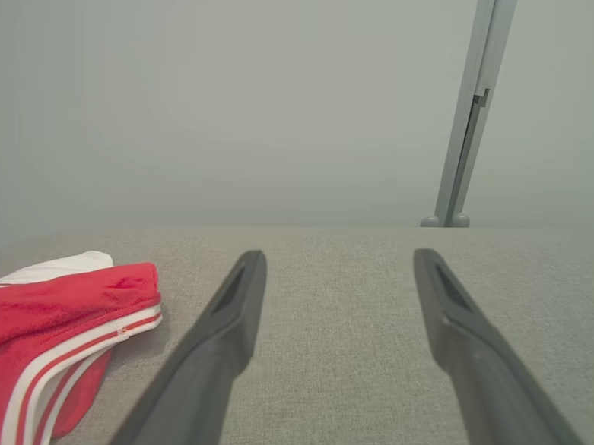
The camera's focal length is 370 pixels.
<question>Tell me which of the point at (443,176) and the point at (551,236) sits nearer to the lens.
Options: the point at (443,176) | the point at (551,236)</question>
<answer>the point at (551,236)</answer>
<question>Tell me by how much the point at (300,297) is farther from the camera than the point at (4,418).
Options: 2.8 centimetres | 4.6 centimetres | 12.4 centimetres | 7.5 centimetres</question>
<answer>12.4 centimetres</answer>
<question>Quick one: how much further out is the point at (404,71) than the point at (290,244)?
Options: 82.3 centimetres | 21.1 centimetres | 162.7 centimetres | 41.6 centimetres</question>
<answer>21.1 centimetres</answer>
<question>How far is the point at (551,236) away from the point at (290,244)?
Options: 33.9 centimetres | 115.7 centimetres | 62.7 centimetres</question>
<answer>33.9 centimetres</answer>
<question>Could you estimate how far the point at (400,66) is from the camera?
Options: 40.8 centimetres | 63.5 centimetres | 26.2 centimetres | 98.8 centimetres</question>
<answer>63.5 centimetres</answer>
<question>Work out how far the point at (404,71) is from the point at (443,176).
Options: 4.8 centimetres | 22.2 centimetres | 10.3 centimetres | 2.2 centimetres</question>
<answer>22.2 centimetres</answer>
